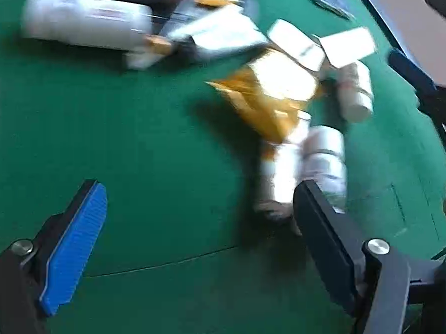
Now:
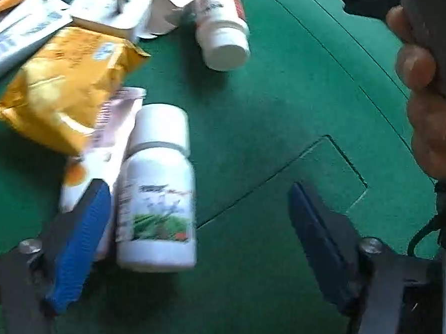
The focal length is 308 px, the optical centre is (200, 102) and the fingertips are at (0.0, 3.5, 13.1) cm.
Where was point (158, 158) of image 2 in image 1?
[333, 161]
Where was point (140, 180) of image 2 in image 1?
[325, 171]
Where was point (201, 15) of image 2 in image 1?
[346, 78]
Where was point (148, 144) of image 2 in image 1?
[327, 151]
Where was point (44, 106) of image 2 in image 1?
[268, 101]
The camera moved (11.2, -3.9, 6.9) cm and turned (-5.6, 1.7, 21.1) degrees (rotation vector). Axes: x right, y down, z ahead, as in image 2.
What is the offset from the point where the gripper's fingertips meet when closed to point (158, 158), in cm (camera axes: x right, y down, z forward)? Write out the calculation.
Same point in image 1: (333, 161)
Lens distortion: too large to triangulate
Estimated depth ≈ 13.5 cm
Right of the camera = (x − centre x) × depth / focal length = (158 − 200) × 13.5 / 308 = -1.8 cm
Down from the camera = (y − centre y) × depth / focal length = (158 − 102) × 13.5 / 308 = 2.5 cm
From the fingertips = (right, down, depth) − fingertips = (-1.8, 2.5, 13.5) − (0.0, 3.5, 13.1) = (-1.8, -1.0, 0.4) cm
Between the fingers? maybe
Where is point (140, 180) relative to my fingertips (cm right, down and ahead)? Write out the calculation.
Same point in image 1: (325, 171)
Lens distortion: too large to triangulate
Estimated depth ≈ 12.8 cm
Right of the camera ≈ -2.6 cm
Down from the camera ≈ 3.4 cm
From the fingertips = (right, down, depth) − fingertips = (-2.6, 3.4, 12.8) − (0.0, 3.5, 13.1) = (-2.6, -0.1, -0.3) cm
Between the fingers? maybe
